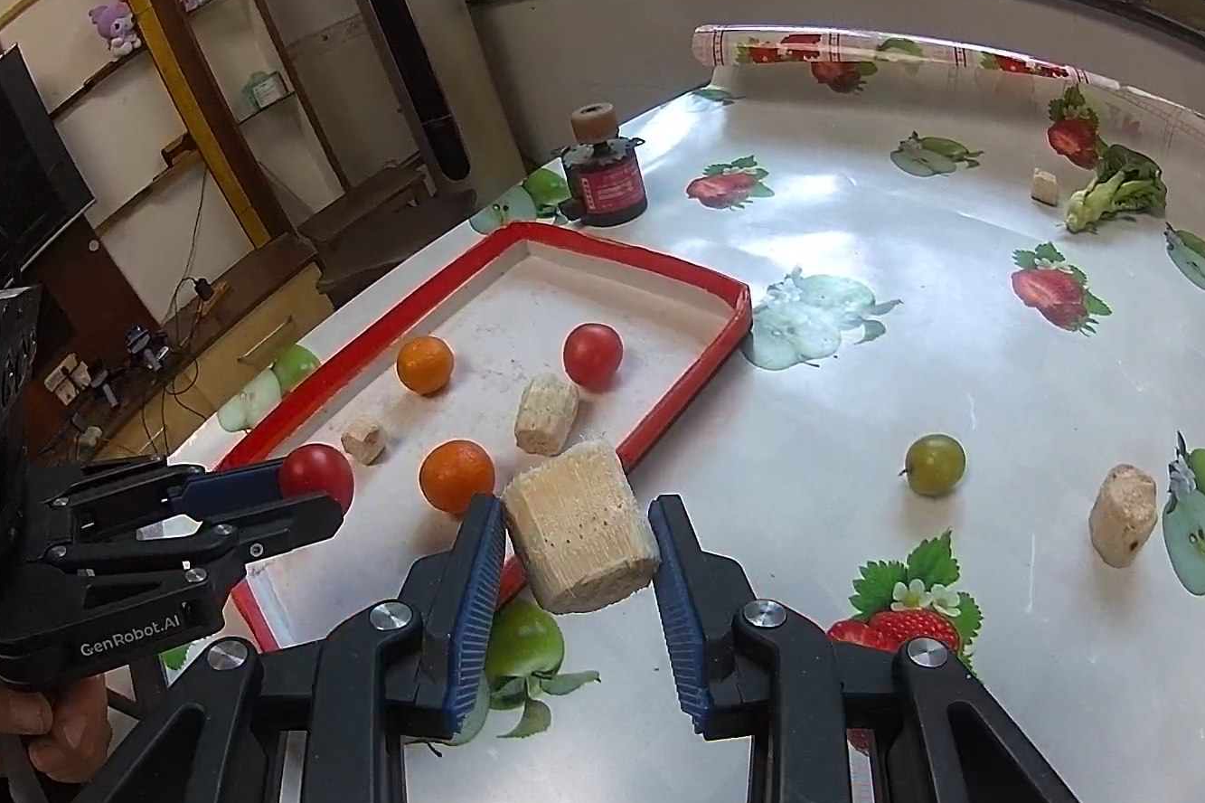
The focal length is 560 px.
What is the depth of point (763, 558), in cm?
20.9
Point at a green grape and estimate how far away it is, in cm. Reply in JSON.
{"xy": [931, 460], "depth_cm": 19.1}
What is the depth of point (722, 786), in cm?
14.9
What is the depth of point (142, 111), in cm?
135.4
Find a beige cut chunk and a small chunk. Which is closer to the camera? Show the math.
Beige cut chunk: pixel (585, 545), depth: about 10.6 cm
Small chunk: pixel (550, 399), depth: about 27.1 cm
Compare the depths: 10.6 < 27.1
Closer to the camera: beige cut chunk
